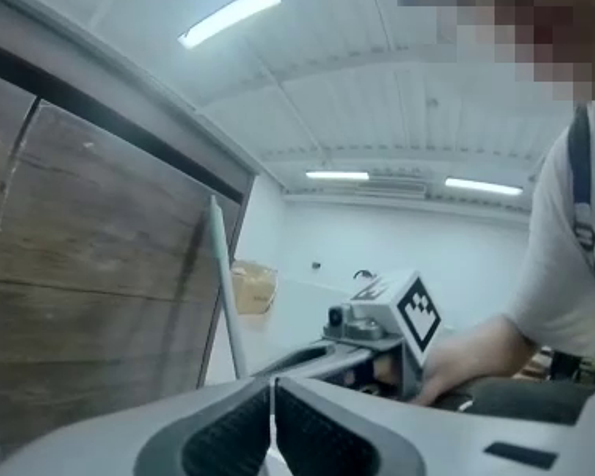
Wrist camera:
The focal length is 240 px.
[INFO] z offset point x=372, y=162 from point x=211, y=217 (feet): 10.8
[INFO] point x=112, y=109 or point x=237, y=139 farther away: point x=237, y=139
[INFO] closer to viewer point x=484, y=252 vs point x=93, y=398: point x=93, y=398
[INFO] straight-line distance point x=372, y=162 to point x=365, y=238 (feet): 5.5
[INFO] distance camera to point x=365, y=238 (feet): 15.9
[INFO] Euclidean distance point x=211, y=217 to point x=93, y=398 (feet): 1.2
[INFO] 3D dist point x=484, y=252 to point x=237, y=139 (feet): 16.4
